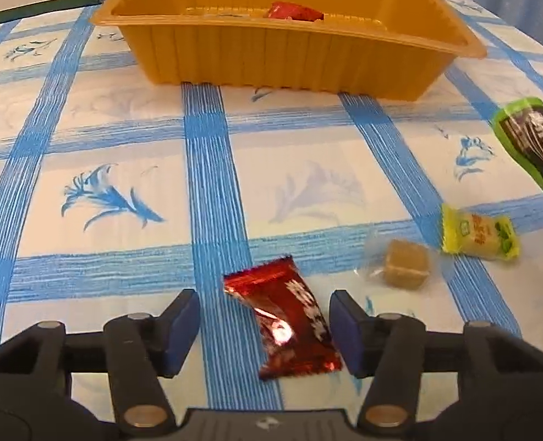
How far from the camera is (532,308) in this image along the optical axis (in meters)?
0.176

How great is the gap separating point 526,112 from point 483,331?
13.4cm

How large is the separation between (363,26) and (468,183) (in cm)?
23.7

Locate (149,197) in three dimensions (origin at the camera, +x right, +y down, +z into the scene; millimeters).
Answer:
(-66, -12, 215)

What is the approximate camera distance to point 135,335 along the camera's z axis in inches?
3.46

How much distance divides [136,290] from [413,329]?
5.00 inches

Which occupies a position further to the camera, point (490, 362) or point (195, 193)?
point (195, 193)

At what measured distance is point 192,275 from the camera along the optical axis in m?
0.184

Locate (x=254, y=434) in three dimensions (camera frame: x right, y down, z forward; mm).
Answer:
(-2, 33, 58)

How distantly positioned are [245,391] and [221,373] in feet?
0.039

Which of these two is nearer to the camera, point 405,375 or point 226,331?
point 405,375

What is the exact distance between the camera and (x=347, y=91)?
0.962 ft

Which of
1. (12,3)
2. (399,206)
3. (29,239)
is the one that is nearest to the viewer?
(29,239)

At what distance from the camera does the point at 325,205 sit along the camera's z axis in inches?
8.64

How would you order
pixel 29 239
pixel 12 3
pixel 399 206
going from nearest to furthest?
pixel 29 239
pixel 399 206
pixel 12 3

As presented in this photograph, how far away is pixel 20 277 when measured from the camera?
0.174 meters

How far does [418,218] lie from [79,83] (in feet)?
0.890

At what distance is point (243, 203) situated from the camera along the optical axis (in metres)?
0.217

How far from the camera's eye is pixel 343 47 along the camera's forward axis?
25.1 cm

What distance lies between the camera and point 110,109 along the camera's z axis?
10.67 inches

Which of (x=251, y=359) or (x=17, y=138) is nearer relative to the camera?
(x=251, y=359)

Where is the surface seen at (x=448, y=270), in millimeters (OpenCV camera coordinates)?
(89, 26, 192)

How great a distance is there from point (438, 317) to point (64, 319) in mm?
168
